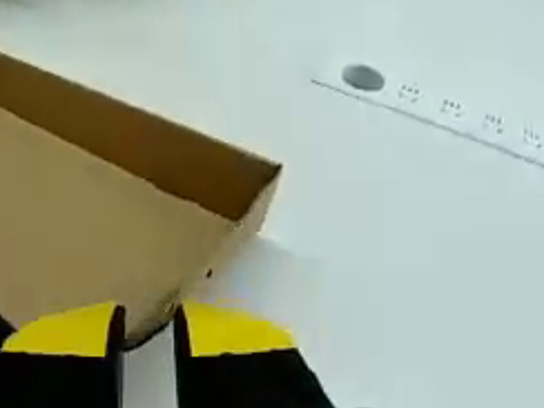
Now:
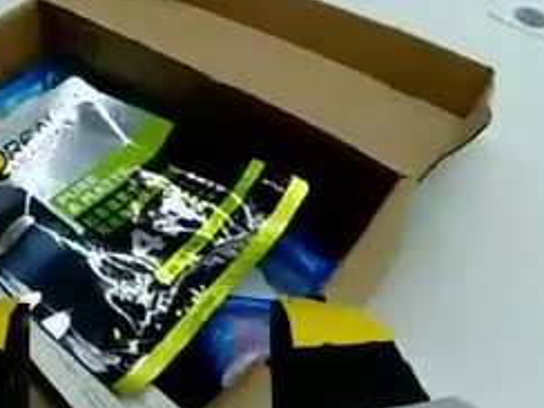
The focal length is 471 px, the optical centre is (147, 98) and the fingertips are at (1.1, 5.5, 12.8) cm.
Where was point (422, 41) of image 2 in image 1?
[200, 135]
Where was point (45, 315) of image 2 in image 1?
out of view
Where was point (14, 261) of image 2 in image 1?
out of view
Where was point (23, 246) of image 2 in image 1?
out of view
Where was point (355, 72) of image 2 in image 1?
[118, 170]
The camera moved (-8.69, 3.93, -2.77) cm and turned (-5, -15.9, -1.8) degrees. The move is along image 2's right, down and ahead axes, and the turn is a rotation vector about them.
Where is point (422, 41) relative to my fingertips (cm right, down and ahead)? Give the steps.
In image 1: (200, 135)
Lens distortion: too large to triangulate
Depth by eye: about 27.9 cm
Right of the camera: about 18.7 cm
Down from the camera: about -3.9 cm
From the fingertips = (right, down, depth) - fingertips = (18.7, -3.9, 27.9) - (1.1, 5.5, 12.8) = (17.6, -9.4, 15.1) cm
Between the fingers? no
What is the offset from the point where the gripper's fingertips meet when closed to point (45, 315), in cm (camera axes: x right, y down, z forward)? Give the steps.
In image 1: out of view, so can't triangulate
Depth by eye: about 16.8 cm
Right of the camera: about -4.0 cm
Down from the camera: about 8.5 cm
From the fingertips = (right, down, depth) - fingertips = (-4.0, 8.5, 16.8) - (1.1, 5.5, 12.8) = (-5.1, 3.0, 4.0) cm
Between the fingers? no
